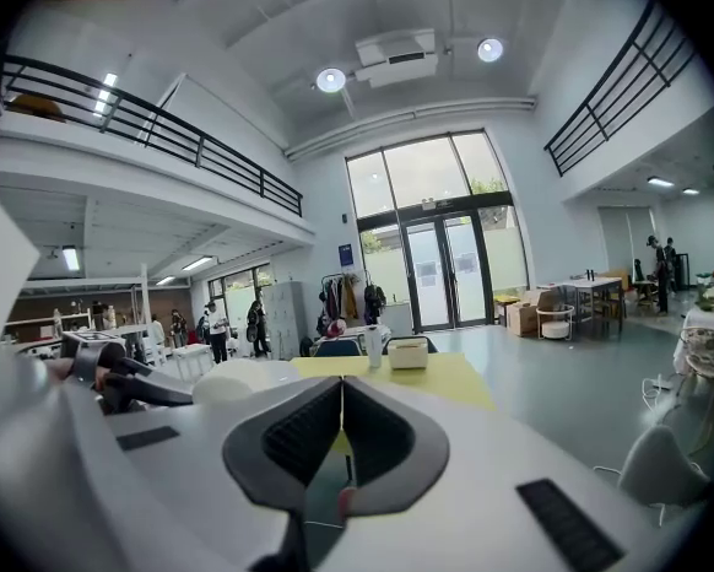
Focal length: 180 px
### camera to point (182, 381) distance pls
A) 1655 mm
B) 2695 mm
B) 2695 mm

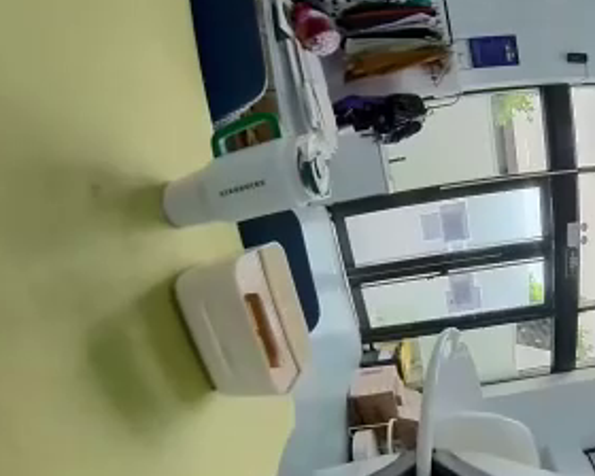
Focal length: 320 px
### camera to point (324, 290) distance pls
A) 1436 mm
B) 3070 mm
B) 3070 mm

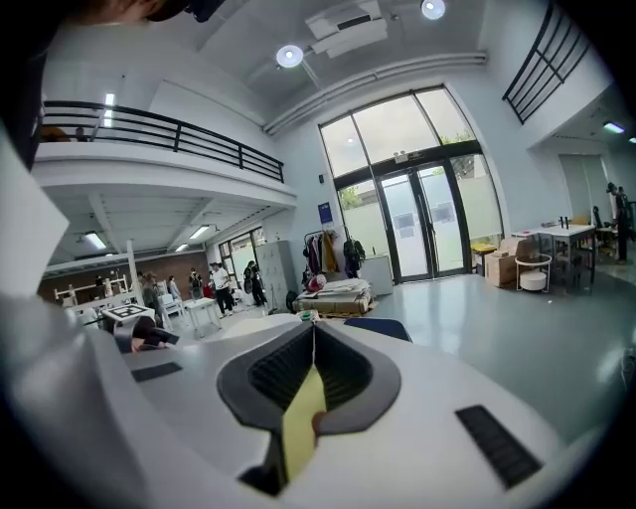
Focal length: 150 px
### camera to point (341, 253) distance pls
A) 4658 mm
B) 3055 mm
B) 3055 mm

